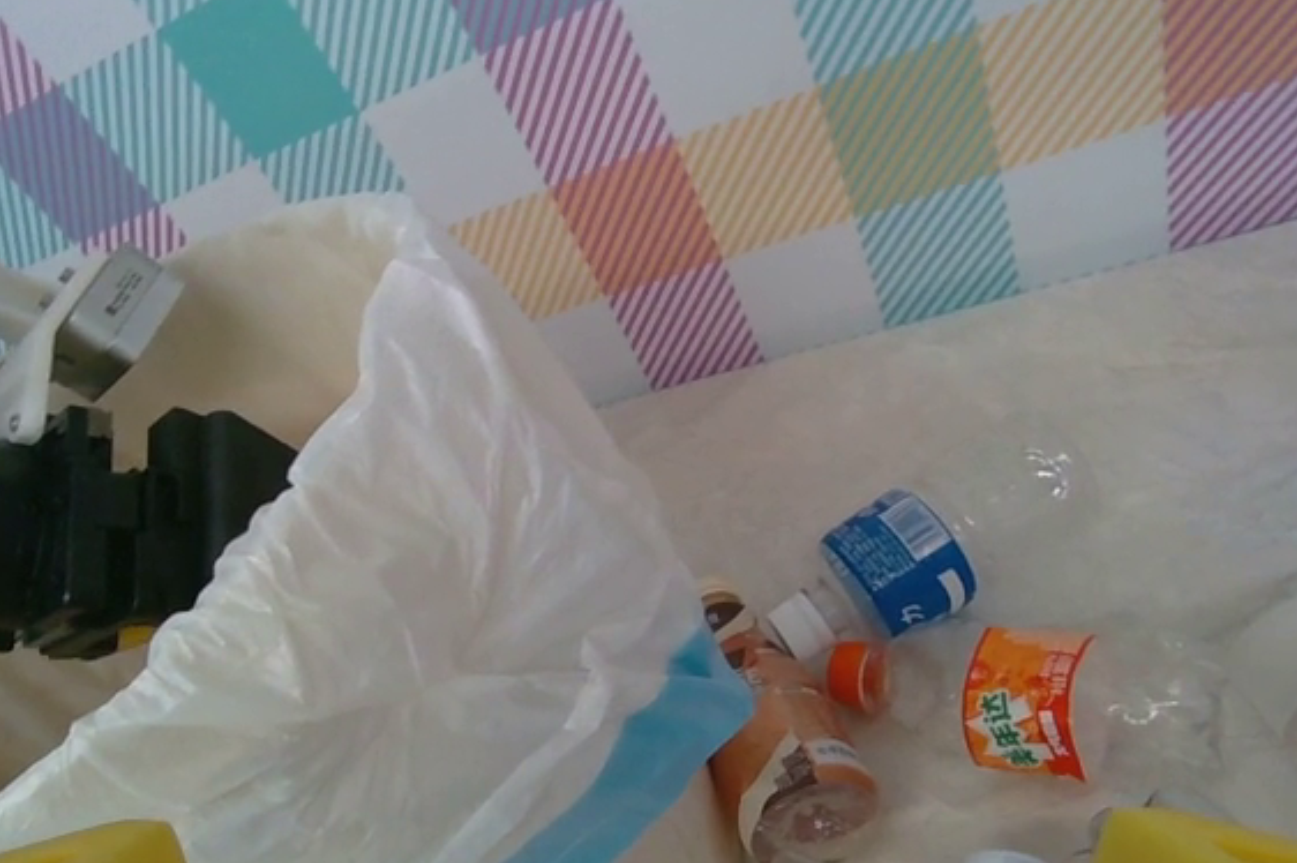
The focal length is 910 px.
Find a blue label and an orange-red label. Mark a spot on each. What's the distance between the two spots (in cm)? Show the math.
Blue label: at (896, 557), depth ≈ 40.9 cm
Orange-red label: at (1018, 679), depth ≈ 35.3 cm
Difference across the image ≈ 5.5 cm
Depth difference = 40.9 − 35.3 = 5.6 cm
Distance = √(difference across the image² + depth difference²) = √(5.5² + 5.6²) = 7.8 cm
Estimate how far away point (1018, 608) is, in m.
0.433
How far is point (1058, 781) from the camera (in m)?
0.373
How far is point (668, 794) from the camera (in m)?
0.227
